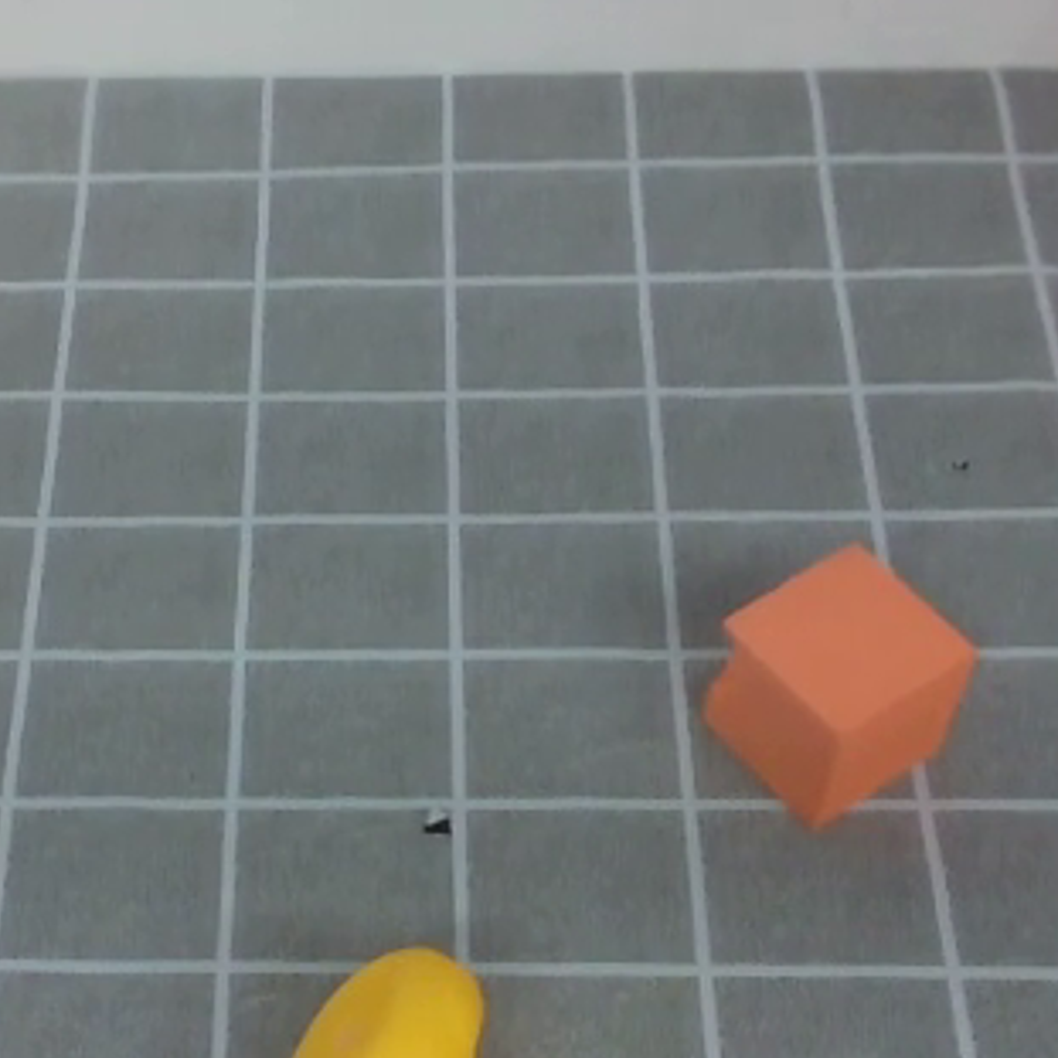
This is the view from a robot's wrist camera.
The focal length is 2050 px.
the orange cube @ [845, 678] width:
0.05 m
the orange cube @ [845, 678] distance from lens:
0.42 m
